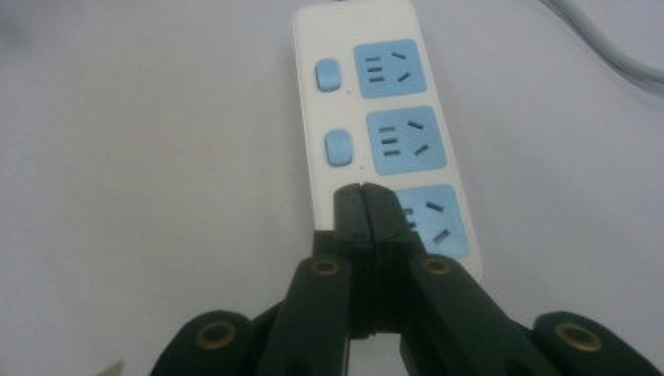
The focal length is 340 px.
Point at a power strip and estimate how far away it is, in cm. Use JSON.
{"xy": [345, 47], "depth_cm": 18.4}
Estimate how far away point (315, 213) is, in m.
0.158
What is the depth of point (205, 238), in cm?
18.2
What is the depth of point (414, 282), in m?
0.069
